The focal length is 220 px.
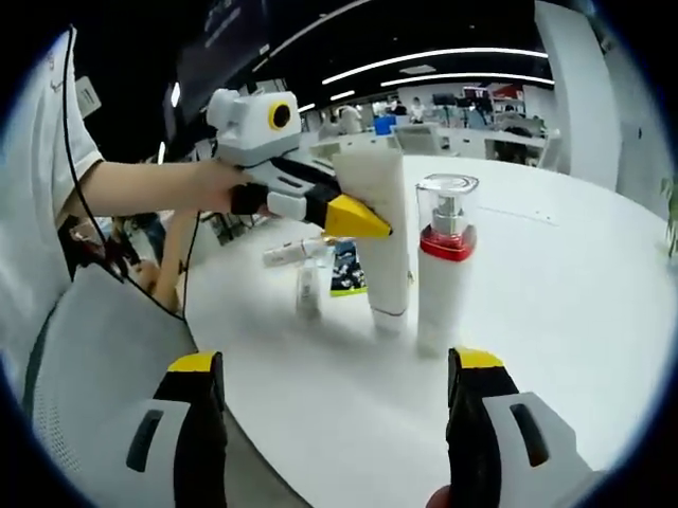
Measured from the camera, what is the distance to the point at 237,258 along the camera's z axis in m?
0.494

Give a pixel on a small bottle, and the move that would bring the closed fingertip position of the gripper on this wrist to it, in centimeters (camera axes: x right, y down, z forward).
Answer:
(308, 291), offset (-4.5, -0.9, 16.1)

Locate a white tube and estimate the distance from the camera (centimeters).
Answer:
(388, 270), 19.4 centimeters

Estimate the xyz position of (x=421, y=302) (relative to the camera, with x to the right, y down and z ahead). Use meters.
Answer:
(0.074, 0.040, 0.182)

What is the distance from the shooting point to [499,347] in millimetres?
176

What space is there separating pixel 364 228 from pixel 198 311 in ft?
1.158

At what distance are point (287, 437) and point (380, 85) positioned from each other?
637.5 centimetres

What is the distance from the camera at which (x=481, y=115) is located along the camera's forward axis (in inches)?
90.36

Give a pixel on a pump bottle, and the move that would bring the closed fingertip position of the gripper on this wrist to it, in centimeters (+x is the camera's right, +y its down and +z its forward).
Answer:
(445, 277), offset (6.7, -4.0, 1.8)

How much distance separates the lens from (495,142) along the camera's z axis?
1.742 metres

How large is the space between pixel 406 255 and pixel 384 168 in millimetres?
75

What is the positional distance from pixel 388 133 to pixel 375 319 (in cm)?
284.4

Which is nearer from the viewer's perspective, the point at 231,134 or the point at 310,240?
the point at 231,134

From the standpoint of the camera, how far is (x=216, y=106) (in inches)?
5.79

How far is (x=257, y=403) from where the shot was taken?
0.192 meters

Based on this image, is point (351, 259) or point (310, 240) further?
point (310, 240)

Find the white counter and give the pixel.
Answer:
(551,275)

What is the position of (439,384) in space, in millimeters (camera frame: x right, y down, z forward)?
(98, 122, 170)

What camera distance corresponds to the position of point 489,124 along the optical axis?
2.364 m

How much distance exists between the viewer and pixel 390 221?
0.166 meters

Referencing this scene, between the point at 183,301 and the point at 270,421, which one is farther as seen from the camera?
the point at 183,301
